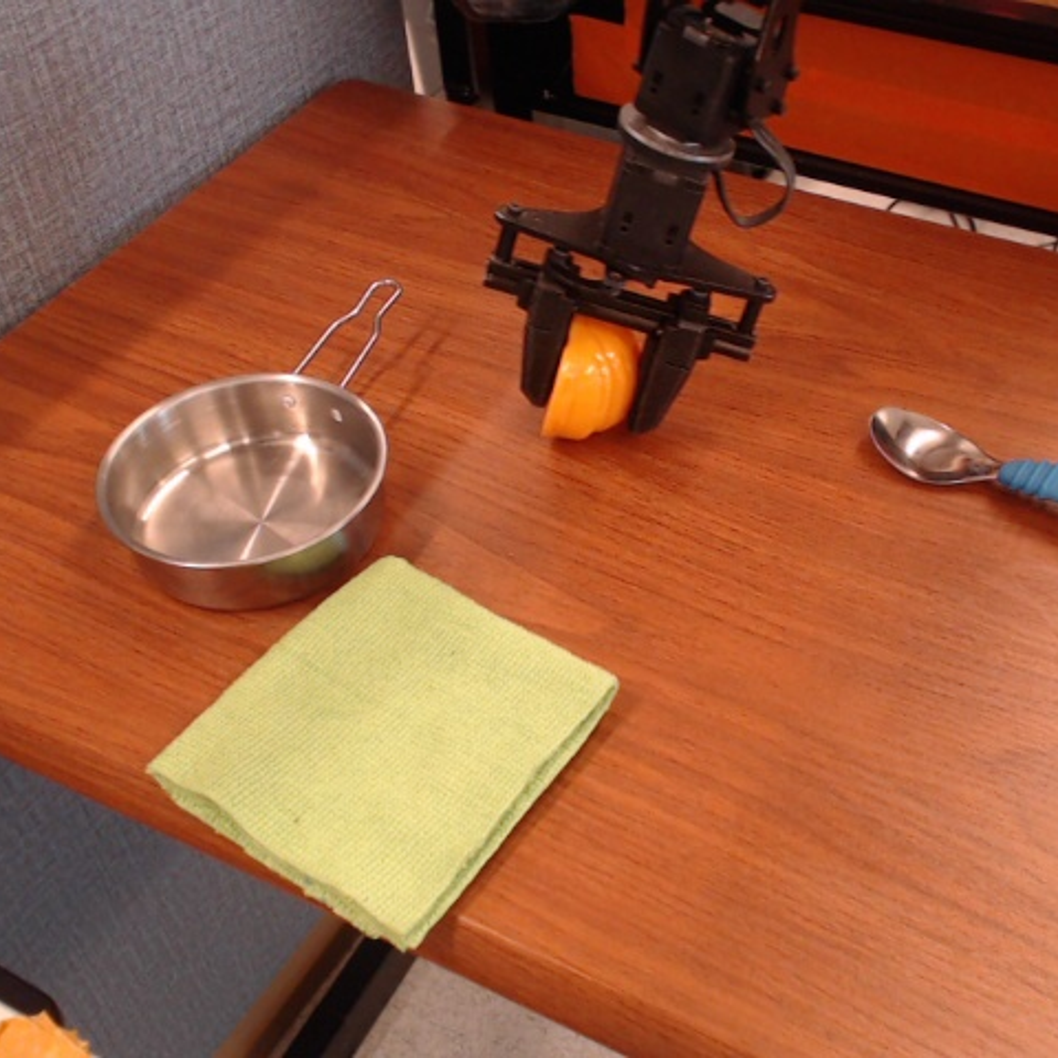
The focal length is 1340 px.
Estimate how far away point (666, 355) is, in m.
0.48
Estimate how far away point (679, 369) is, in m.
0.48
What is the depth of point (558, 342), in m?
0.48
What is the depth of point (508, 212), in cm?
46.5
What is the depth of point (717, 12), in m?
0.45
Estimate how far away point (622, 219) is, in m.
0.46
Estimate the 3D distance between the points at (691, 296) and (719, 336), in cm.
1.8
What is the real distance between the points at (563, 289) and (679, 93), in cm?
7.9
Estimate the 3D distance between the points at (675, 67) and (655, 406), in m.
0.12
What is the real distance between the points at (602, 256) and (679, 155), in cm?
4.8
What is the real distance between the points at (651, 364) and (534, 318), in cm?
5.4
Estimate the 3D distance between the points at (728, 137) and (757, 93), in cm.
2.5
